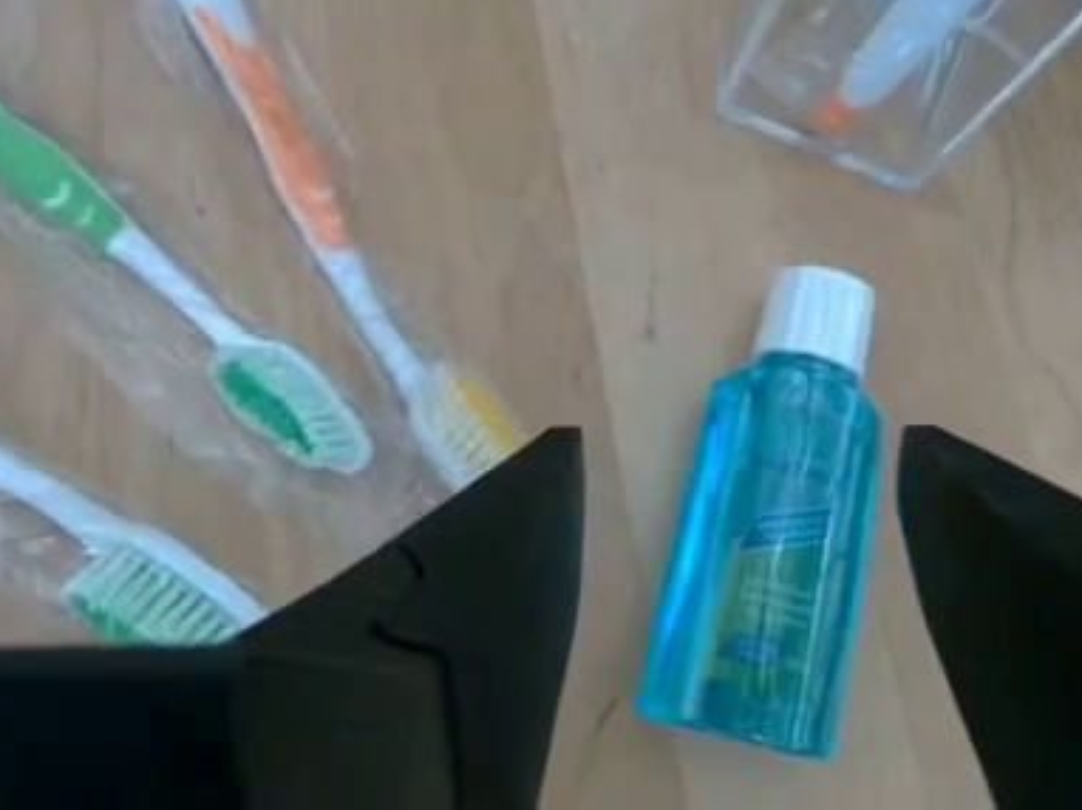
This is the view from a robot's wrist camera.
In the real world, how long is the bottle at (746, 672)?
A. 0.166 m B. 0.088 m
B. 0.088 m
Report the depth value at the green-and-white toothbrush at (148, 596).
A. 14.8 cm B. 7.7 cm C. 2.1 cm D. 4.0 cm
A. 14.8 cm
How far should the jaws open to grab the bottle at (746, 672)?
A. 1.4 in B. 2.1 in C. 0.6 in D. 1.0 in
A. 1.4 in
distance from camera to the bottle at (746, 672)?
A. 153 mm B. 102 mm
A. 153 mm
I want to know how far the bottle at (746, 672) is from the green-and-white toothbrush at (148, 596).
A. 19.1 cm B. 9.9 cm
B. 9.9 cm
